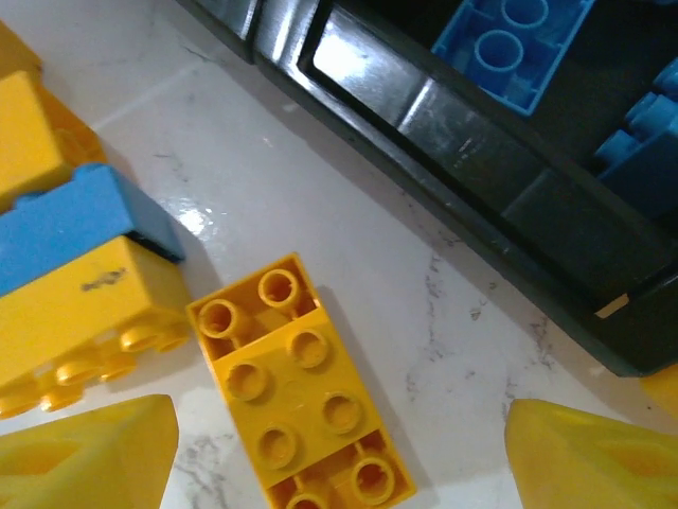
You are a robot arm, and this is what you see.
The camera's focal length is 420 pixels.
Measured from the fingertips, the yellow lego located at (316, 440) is 0.8 cm away.
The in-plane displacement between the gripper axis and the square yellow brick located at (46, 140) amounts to 7.5 cm to the left and 5.5 cm up.
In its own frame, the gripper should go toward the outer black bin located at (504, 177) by 3.5 cm to the right and 5.0 cm up.
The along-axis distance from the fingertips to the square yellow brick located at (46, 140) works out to 3.6 cm.
